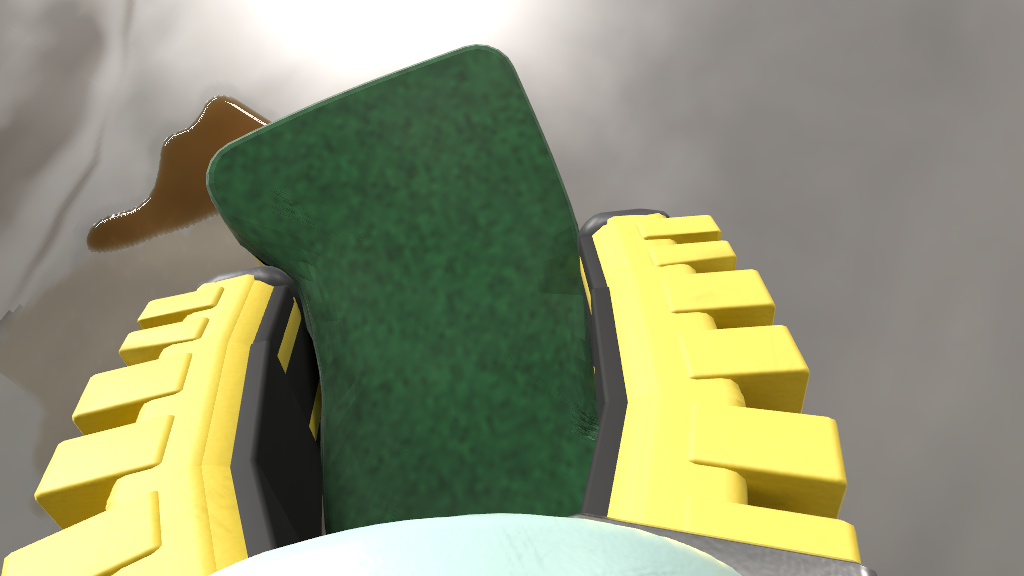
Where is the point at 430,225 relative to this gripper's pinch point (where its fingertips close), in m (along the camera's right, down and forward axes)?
(-0.003, -0.021, 0.000)

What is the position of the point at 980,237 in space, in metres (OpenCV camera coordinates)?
(0.113, -0.012, 0.148)

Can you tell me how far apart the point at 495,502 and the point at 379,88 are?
82 millimetres

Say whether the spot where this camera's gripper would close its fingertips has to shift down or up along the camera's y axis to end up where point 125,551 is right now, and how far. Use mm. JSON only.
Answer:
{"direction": "down", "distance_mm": 19}

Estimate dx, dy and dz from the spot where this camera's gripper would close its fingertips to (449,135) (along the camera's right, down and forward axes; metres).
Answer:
(0.000, -0.039, 0.003)

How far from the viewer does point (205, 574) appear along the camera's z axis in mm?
63

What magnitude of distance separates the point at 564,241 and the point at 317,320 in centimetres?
4.9

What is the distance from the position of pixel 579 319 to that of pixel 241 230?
6.6cm

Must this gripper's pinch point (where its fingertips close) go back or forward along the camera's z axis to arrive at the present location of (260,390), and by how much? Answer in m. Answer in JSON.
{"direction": "back", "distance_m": 0.028}

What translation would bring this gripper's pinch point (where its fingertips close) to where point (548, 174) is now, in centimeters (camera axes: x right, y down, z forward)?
(1.9, -3.1, 0.2)

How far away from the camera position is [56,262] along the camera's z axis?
0.491ft

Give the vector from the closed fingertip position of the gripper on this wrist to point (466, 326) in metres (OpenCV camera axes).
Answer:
(0.004, -0.002, -0.003)

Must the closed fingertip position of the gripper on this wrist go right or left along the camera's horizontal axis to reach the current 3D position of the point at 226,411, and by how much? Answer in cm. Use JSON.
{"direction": "left", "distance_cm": 2.7}

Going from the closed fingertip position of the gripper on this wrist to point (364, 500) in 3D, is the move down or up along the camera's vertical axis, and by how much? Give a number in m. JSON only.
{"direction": "down", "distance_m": 0.028}

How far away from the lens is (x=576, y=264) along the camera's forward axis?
0.118m

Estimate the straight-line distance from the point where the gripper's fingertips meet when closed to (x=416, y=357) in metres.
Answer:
0.008

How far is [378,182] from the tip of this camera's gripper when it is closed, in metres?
0.032

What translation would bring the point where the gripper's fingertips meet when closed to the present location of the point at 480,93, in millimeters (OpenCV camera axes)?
(6, -48, 4)

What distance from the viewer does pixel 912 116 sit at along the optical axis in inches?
6.04

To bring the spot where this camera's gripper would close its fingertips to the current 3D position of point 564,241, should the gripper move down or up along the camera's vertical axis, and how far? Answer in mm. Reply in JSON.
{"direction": "up", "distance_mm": 18}
